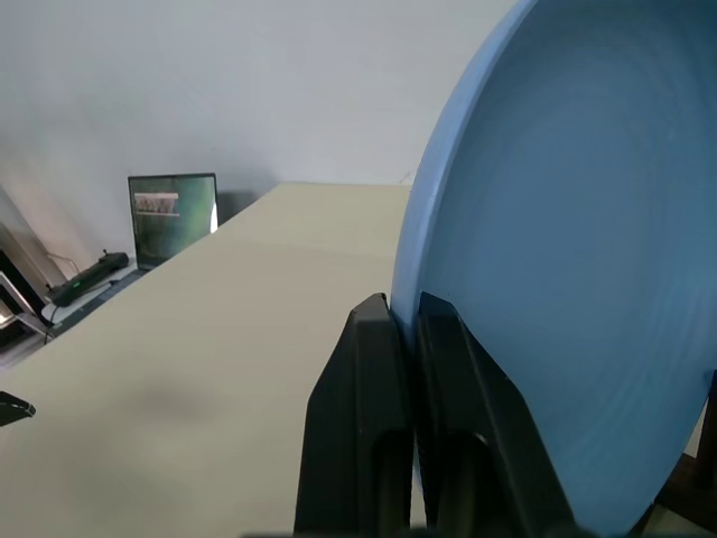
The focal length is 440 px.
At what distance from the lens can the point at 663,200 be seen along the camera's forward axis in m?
0.17

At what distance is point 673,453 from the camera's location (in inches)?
6.88

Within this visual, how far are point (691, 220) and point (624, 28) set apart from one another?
91 millimetres

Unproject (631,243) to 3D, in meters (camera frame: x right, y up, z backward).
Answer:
(0.102, 0.010, -0.161)

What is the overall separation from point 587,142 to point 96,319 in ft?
1.97

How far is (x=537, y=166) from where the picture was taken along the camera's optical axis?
12.0 centimetres

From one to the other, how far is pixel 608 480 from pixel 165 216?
92.1cm

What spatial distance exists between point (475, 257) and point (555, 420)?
0.246 feet

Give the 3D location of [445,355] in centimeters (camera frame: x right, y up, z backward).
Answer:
(1.5, -1.4, -7.1)

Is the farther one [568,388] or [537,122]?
[568,388]

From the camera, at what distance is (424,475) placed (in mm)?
74

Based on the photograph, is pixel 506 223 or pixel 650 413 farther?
pixel 650 413

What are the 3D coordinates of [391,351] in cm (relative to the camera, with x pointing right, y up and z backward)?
(0.6, -1.3, -7.2)

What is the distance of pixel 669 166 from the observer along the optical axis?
0.16 m

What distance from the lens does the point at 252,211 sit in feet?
2.44

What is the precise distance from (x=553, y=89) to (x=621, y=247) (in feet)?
0.24

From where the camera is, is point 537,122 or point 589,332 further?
point 589,332

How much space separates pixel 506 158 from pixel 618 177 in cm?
5.9

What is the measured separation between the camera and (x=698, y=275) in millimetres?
181

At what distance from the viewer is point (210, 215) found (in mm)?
853

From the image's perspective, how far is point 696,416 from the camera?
0.592 ft
